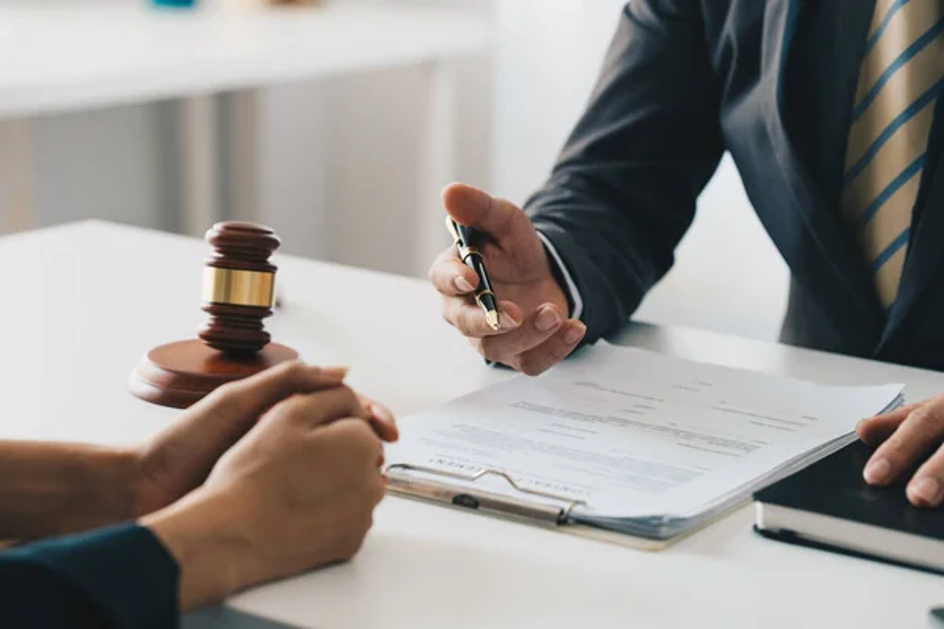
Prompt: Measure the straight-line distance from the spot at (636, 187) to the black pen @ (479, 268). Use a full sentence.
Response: Measured in 3D, the distance from the spot at (636, 187) to the black pen @ (479, 268) is 1.2 feet.

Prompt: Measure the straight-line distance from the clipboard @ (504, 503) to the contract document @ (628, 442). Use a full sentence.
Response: Measured in 3D, the distance from the clipboard @ (504, 503) to the contract document @ (628, 442) is 0.4 feet.

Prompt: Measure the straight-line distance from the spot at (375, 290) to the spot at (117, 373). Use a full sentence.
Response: Measured in 3D, the distance from the spot at (375, 290) to the spot at (117, 373) is 1.0 feet.

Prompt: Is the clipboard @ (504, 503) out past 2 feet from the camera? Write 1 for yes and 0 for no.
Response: 1

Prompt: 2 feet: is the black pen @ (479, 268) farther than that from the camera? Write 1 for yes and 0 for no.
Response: 1

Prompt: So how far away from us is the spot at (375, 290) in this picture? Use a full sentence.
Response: The picture puts the spot at (375, 290) at a depth of 5.5 feet.

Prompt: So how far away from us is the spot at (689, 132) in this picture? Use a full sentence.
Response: Seen from the camera, the spot at (689, 132) lies at a depth of 6.0 feet.

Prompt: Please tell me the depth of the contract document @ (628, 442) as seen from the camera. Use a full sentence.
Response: The contract document @ (628, 442) lies at roughly 4.2 feet from the camera.

